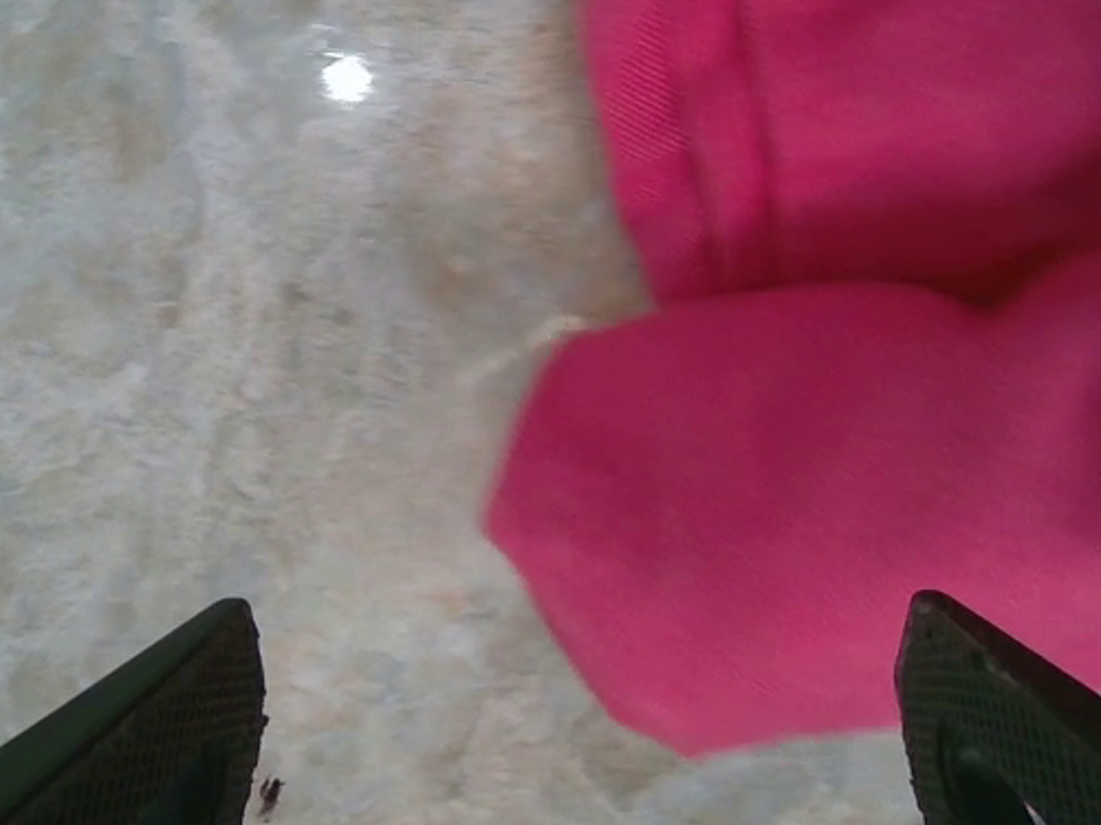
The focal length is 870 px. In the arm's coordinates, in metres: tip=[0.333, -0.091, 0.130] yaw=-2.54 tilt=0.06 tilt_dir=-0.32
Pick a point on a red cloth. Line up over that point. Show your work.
Red cloth: pixel (884, 102)
Spot straight below the gripper: (597, 272)
Offset right in the image ≈ 0.058 m
Offset up in the image ≈ 0.042 m
Image right, in the arm's axes = (cos(yaw), sin(yaw)) = (cos(-2.54), sin(-2.54)) = (-0.824, -0.566)
Image up, in the arm's axes = (-sin(yaw), cos(yaw)) = (0.566, -0.824)
Move = offset right · image right + offset up · image up = 0.058 · (-0.824, -0.566) + 0.042 · (0.566, -0.824) = (-0.024, -0.067) m
Target = tip + move = (0.333, -0.091) + (-0.024, -0.067) = (0.309, -0.158) m
Length of the move = √((-0.024)² + (-0.067)²) = 0.071 m
Already lined up (within 0.02 m)? 0.071 ≥ 0.02, so no
